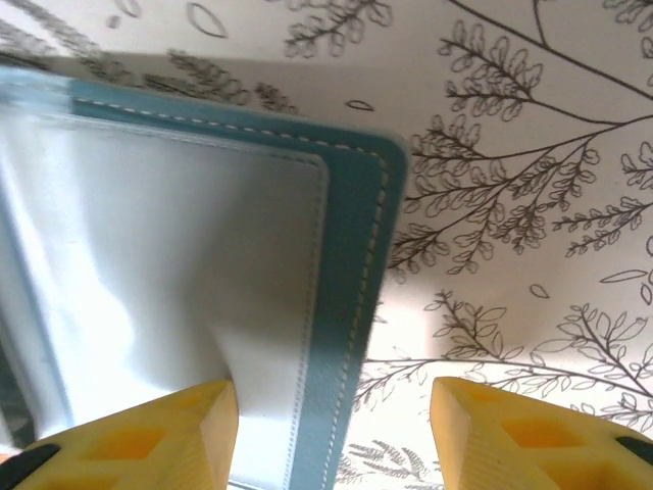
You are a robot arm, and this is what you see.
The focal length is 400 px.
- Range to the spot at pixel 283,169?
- 72 millimeters.
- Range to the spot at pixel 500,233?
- 83 millimeters.
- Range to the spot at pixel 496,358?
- 101 millimeters.
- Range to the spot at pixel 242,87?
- 71 millimeters.
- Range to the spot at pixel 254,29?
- 66 millimeters.
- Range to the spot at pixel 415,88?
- 70 millimeters.
